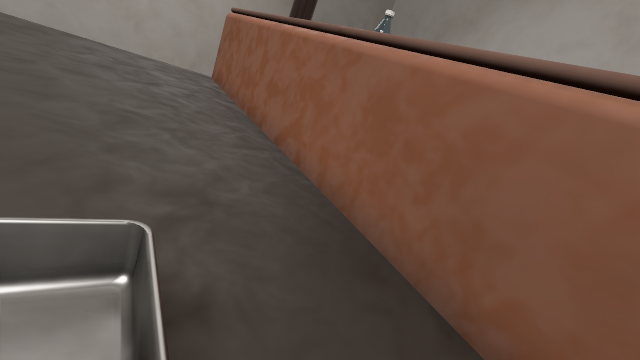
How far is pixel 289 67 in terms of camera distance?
559 mm

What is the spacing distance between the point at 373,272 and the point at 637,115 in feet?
0.752

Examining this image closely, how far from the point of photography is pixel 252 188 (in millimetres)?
365

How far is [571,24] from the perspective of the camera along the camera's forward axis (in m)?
1.578

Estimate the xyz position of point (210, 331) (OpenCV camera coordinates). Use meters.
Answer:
(-0.066, 0.091, 0.174)

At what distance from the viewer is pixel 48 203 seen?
0.218m

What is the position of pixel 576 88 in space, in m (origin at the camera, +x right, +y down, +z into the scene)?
(0.194, -0.069, 0.219)

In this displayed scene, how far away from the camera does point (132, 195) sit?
0.864 feet

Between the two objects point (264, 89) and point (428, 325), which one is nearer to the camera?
point (428, 325)

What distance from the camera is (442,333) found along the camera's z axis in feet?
0.822

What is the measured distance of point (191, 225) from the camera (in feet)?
0.840

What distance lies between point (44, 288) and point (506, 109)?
34.0 centimetres

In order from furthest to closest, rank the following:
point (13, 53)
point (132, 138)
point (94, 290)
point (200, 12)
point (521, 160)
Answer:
point (200, 12), point (13, 53), point (132, 138), point (521, 160), point (94, 290)

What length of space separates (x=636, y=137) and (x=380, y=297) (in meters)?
0.213

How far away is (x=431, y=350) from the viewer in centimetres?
22.8

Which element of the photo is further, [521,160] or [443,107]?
[443,107]

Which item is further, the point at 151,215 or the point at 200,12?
the point at 200,12

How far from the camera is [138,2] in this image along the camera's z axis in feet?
6.295

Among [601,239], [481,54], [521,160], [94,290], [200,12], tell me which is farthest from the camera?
[200,12]

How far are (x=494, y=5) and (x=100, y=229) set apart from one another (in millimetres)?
2466

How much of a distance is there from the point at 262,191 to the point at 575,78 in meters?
0.318

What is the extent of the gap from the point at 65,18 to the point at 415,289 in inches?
98.18

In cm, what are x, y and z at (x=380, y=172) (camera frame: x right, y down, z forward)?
(7.3, -0.9, 35.0)
